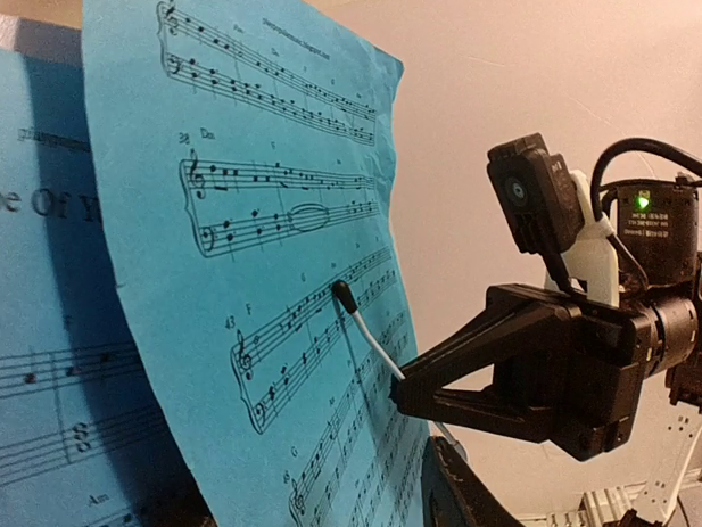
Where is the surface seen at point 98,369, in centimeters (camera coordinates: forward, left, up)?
(5.8, 4.5, -1.9)

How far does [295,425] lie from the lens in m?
0.097

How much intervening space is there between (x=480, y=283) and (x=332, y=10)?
49.8 centimetres

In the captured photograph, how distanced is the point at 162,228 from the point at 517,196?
0.152 meters

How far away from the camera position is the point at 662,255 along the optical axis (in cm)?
17.1

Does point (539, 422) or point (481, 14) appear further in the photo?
point (481, 14)

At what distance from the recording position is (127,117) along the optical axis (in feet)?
0.188

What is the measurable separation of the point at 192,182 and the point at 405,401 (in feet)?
0.399

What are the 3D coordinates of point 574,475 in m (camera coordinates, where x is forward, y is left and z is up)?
(0.593, -0.436, -0.413)

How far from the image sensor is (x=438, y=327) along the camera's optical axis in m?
0.604

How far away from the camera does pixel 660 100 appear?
433mm

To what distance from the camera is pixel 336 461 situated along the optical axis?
11.6cm

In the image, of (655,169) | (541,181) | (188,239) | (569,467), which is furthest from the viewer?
(569,467)

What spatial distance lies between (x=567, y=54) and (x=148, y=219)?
0.621 meters

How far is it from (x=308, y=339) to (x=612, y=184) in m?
0.203

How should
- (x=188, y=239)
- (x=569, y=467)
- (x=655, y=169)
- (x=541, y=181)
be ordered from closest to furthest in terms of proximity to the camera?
(x=188, y=239)
(x=541, y=181)
(x=655, y=169)
(x=569, y=467)

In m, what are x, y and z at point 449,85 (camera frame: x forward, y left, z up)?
(0.522, -0.148, 0.262)

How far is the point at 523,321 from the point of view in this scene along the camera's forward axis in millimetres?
152

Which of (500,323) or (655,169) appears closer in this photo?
(500,323)

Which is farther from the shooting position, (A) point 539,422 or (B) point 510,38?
(B) point 510,38

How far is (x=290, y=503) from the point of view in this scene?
88mm

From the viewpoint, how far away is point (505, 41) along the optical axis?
1.585 ft

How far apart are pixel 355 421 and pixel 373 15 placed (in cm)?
59.4
